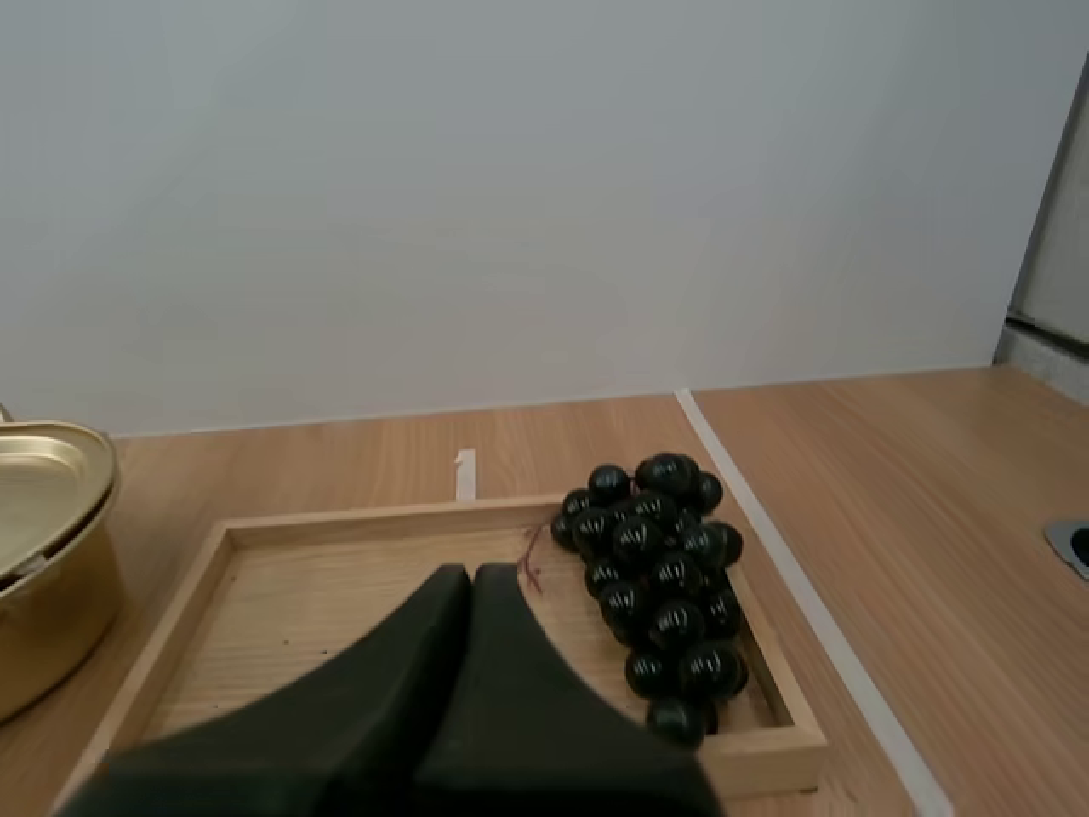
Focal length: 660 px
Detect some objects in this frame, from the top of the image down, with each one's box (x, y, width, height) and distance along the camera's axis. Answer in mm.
1. gold metal pot: [0, 407, 123, 315], 268 mm
2. wooden tray: [58, 497, 769, 306], 329 mm

